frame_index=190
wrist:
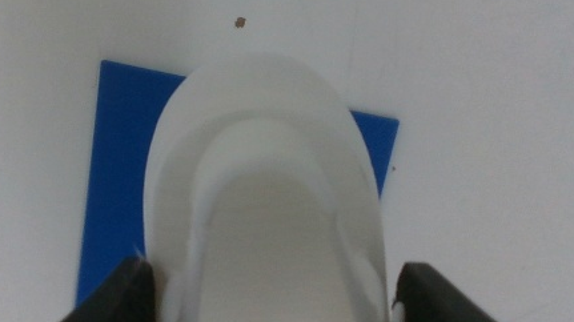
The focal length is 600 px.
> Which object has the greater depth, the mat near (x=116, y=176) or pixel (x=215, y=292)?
The mat near (x=116, y=176).
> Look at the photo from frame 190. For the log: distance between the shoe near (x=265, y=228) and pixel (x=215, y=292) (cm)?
1.6 cm.
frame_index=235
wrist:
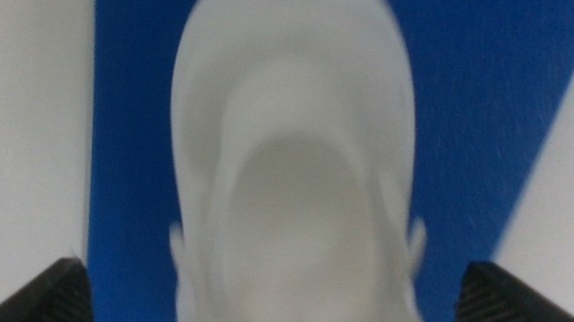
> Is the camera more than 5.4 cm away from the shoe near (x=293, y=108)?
Yes.
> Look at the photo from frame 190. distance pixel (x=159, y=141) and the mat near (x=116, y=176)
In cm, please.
2.1 cm.
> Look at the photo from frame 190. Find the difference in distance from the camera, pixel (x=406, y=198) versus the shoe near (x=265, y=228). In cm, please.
8.1 cm.
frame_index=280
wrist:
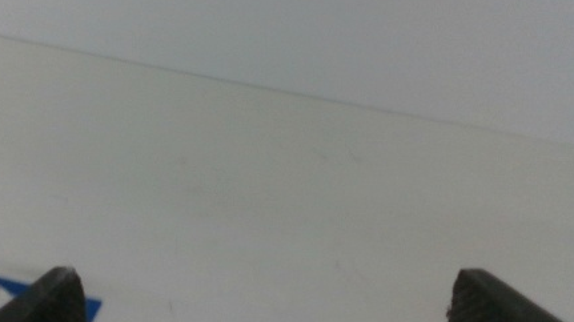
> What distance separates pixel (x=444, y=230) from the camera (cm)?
50.5 cm.
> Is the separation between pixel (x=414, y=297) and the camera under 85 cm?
Yes.
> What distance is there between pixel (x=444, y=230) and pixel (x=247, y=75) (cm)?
25.5 cm.
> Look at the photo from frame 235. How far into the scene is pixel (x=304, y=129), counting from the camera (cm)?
13.5 cm.
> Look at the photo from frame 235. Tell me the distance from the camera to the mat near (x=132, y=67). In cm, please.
12.8 cm.
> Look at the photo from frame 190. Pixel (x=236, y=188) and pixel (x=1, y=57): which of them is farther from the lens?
Pixel (x=1, y=57).
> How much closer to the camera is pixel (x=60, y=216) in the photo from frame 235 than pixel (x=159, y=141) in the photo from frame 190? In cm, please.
5.7 cm.
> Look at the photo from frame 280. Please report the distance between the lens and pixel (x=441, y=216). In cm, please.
51.8 cm.
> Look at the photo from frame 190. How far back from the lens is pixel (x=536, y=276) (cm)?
21.8 cm.
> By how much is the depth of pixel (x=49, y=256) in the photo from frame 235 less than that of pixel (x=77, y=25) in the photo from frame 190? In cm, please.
5.0 cm.
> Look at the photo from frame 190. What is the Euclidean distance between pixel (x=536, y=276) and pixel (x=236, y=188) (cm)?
13.7 cm.
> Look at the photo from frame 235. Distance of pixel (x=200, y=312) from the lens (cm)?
15.5 cm.
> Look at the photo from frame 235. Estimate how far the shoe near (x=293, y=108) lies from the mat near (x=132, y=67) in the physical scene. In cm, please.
3.6 cm.
